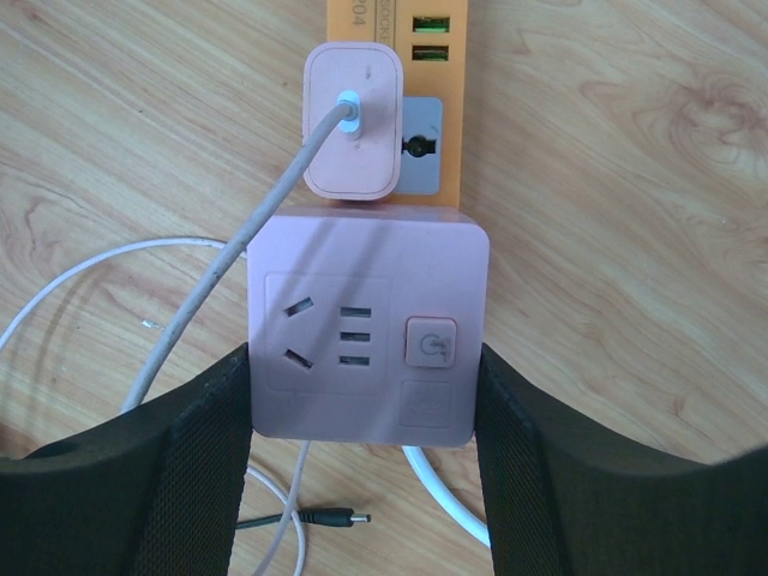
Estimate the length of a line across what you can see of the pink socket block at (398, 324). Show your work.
Physical span ~ 5.7 cm
Edges: (250, 317), (483, 329)
Apparent span = sqrt((483 - 250)**2 + (329 - 317)**2) = 233 px
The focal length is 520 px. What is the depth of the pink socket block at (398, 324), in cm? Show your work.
Depth = focal length * physical span / apparent span = 520 * 5.7 / 233 = 12.7 cm
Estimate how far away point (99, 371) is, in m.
0.23
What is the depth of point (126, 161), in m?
0.22
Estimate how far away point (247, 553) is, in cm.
24.6
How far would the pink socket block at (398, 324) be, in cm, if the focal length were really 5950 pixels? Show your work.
Depth = focal length * physical span / apparent span = 5950 * 5.7 / 233 = 145.6 cm
